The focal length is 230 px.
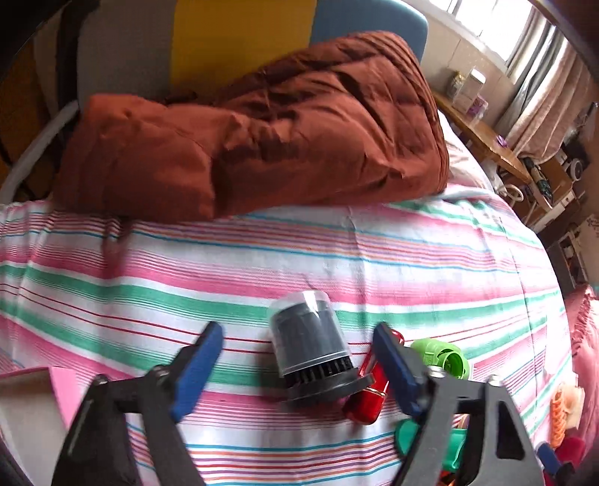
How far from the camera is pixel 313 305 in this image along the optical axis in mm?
129

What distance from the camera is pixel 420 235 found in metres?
0.226

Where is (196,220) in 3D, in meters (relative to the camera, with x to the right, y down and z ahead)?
(-0.081, -0.033, 0.171)

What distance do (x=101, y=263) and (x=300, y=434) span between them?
8.28 inches

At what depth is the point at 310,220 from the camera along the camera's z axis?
203mm

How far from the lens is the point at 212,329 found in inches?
4.08

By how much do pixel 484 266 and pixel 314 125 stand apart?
0.891 feet

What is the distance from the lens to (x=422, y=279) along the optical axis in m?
0.200

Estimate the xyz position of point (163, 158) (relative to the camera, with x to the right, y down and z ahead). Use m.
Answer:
(-0.096, -0.073, 0.132)

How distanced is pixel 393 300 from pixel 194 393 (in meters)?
0.166

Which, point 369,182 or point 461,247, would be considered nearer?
point 369,182

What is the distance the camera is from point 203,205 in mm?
160

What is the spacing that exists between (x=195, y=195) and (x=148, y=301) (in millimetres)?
84

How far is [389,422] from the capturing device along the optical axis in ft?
0.438

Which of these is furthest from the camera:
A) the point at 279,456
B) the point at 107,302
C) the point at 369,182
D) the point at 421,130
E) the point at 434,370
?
the point at 421,130

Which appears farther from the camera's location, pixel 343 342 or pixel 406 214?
pixel 406 214

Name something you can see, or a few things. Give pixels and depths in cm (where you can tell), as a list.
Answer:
- black capped cylinder (313, 350): 11.3 cm
- striped bed (374, 254): 20.0 cm
- red tube (369, 393): 12.6 cm
- pink tray (56, 385)

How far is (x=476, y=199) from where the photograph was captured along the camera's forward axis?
301mm
